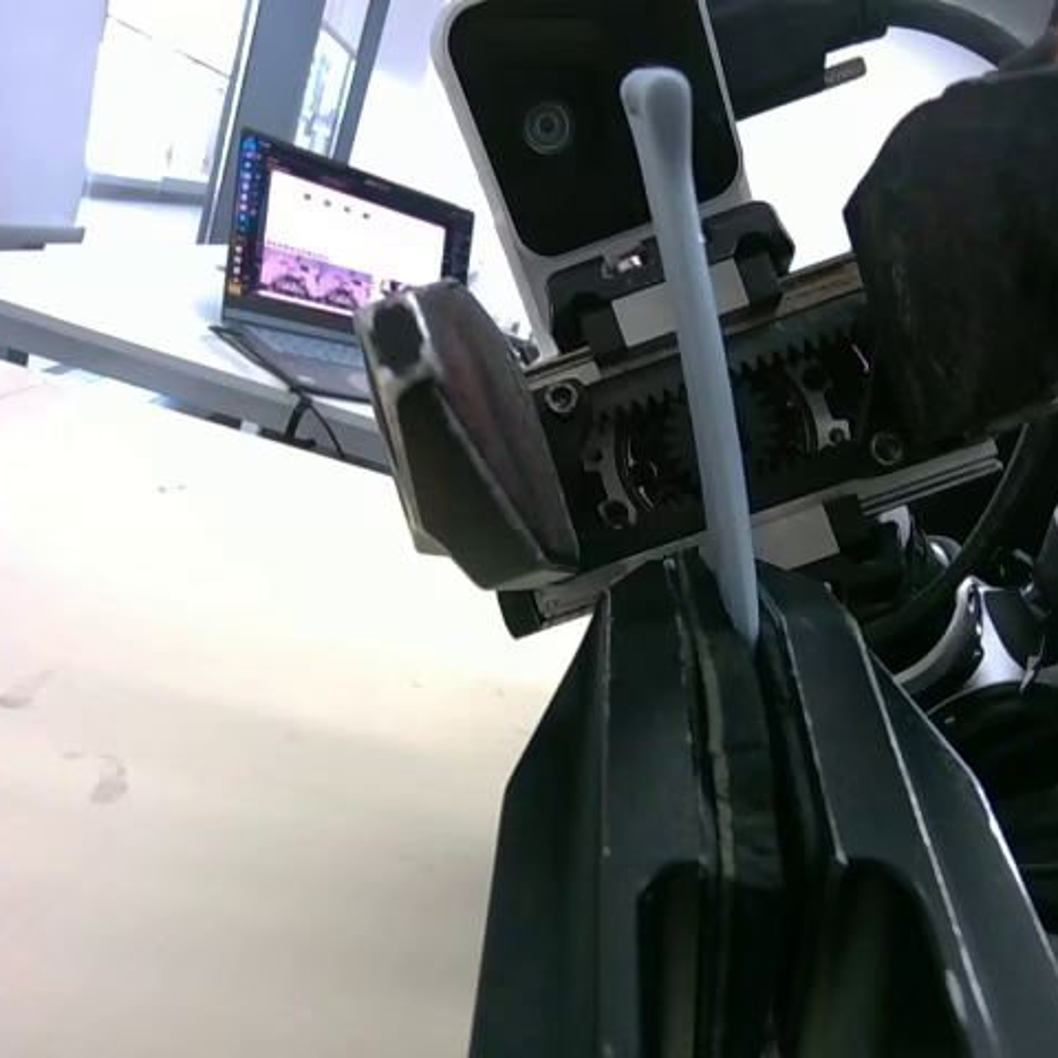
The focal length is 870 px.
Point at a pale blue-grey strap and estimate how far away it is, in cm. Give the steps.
Pixel: (686, 331)
Opposite edges: (650, 68), (755, 639)
Size in the image = sqrt((755 - 650)^2 + (639 - 68)^2) = 581 px
Actual size ≈ 4.6 cm
Distance = focal length * actual size / size in the image = 870 * 4.6 / 581 = 6.9 cm
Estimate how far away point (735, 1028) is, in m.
0.06
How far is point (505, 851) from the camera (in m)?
0.06
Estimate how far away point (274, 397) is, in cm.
86.5
